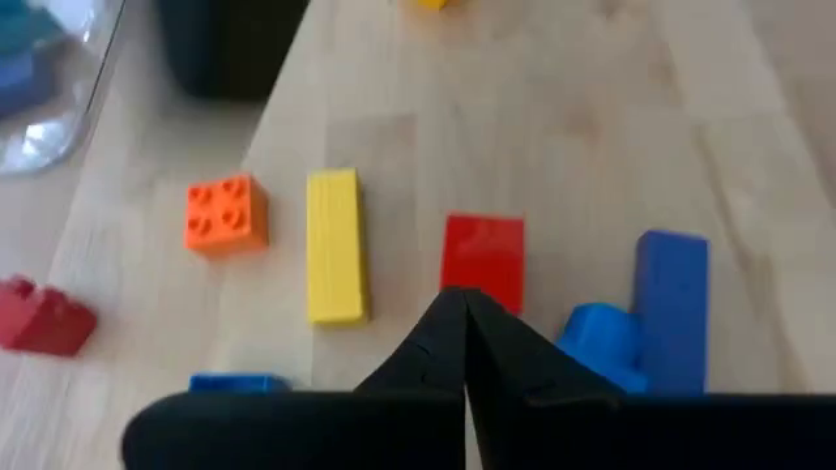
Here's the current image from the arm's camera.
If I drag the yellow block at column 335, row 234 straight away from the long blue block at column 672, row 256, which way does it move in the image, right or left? Left
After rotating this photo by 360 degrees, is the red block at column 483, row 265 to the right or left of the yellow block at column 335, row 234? Right
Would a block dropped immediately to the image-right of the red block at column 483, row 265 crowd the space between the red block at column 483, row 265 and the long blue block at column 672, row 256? Yes
